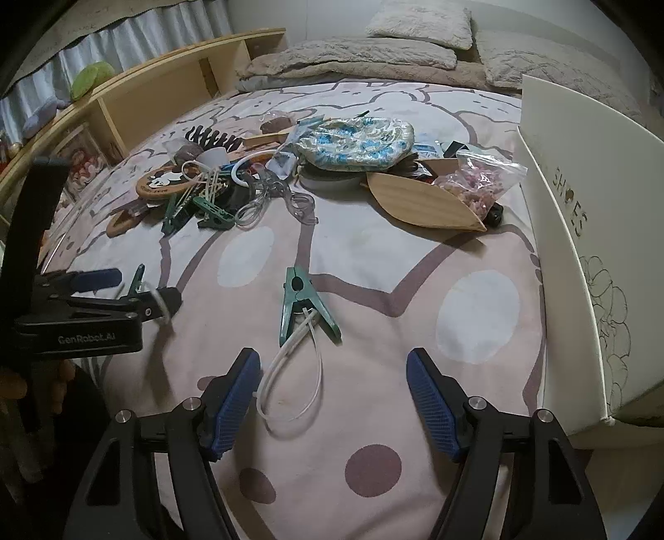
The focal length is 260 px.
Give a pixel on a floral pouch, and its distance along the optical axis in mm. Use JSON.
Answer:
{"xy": [357, 143], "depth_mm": 201}

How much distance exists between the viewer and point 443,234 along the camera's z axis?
0.166 metres

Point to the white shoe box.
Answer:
(581, 233)

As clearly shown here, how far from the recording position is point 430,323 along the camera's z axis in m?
0.125

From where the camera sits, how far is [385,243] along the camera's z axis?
16.9cm

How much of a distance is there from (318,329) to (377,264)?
5.5 cm

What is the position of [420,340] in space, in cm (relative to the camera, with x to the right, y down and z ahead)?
(4.2, 2.7, 12.0)

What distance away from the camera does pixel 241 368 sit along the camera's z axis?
0.097m

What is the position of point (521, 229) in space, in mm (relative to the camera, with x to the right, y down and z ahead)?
(144, -43, 156)

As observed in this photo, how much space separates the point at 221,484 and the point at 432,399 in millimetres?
107

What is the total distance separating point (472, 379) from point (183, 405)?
11.9 centimetres

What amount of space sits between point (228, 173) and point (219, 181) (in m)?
0.015

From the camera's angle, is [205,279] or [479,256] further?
[205,279]

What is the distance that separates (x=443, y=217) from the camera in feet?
0.502

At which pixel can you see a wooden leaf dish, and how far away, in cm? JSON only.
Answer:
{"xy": [419, 204], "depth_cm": 16.4}

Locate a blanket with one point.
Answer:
[374, 58]

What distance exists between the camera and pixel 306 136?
0.227 meters

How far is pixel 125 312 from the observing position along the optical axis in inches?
3.91

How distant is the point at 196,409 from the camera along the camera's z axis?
0.068 metres

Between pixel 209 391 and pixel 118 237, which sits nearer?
pixel 209 391

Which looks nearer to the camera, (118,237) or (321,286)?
(321,286)
